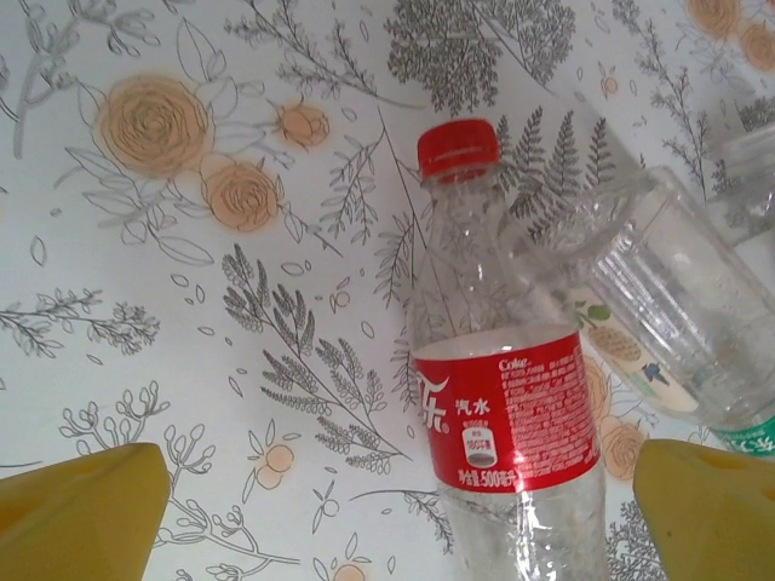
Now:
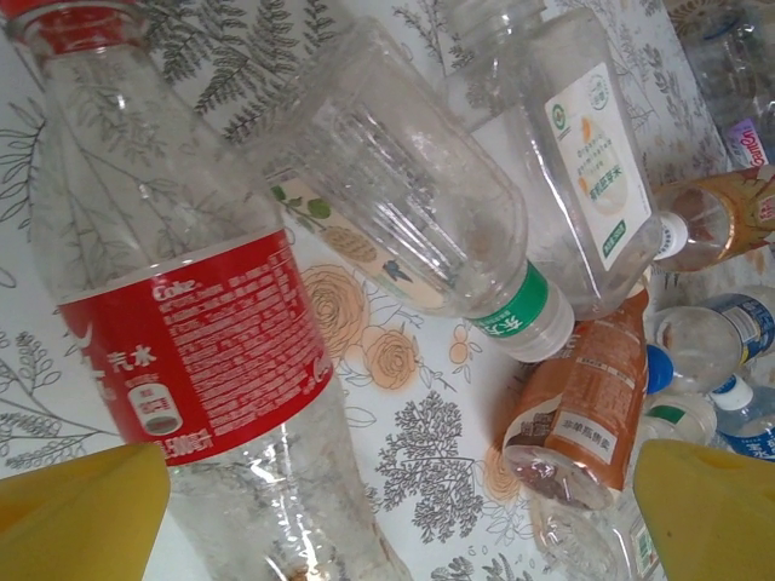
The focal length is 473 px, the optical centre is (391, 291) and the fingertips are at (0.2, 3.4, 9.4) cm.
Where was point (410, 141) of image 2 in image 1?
[687, 266]
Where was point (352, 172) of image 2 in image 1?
[635, 287]
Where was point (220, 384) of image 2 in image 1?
[531, 439]
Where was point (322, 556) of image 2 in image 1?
out of view
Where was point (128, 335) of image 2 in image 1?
[474, 390]
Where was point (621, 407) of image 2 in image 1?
out of view
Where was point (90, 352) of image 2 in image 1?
[438, 396]
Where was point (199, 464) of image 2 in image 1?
[499, 496]
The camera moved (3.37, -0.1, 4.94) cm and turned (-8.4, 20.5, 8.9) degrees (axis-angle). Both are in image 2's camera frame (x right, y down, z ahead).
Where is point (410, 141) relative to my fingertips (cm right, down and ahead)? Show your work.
In image 1: (687, 266)
Lens distortion: small
Corrected for the turn = (687, 266) rotated by (8.4, -20.5, -8.9) degrees = (481, 175)
Disparity in x = 481 - 410 = 71 px
Pixels from centre = 481 - 391 = 90 px
Depth = (focal length * move right - pixels from centre * move ahead) / disparity = (473 * 3.37 - 90 * 4.94) / 71 = (1594.01 - 444.6) / 71 = 1149.41 / 71 = 16.2 cm
Right of the camera = (x - centre x) * depth / focal length = (410 - 391) * 16.2 / 473 = 0.7 cm
Down from the camera = (y - centre y) * depth / focal length = (141 - 291) * 16.2 / 473 = -5.1 cm
Offset = (right, down, depth) - fingertips = (0.7, -5.1, 16.2) - (0.2, 3.4, 9.4) = (0.5, -8.5, 6.8) cm
Between the fingers? no
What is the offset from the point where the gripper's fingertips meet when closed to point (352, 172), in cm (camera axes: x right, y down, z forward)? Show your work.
In image 1: (635, 287)
Lens distortion: small
Corrected for the turn = (635, 287) rotated by (8.4, -20.5, -8.9) degrees = (442, 199)
Disparity in x = 442 - 352 = 90 px
Pixels from centre = 442 - 391 = 51 px
Depth = (focal length * move right - pixels from centre * move ahead) / disparity = (473 * 3.37 - 51 * 4.94) / 90 = (1594.01 - 251.94) / 90 = 1342.07 / 90 = 14.9 cm
Right of the camera = (x - centre x) * depth / focal length = (352 - 391) * 14.9 / 473 = -1.2 cm
Down from the camera = (y - centre y) * depth / focal length = (172 - 291) * 14.9 / 473 = -3.7 cm
Offset = (right, down, depth) - fingertips = (-1.2, -3.7, 14.9) - (0.2, 3.4, 9.4) = (-1.4, -7.1, 5.5) cm
Between the fingers? no
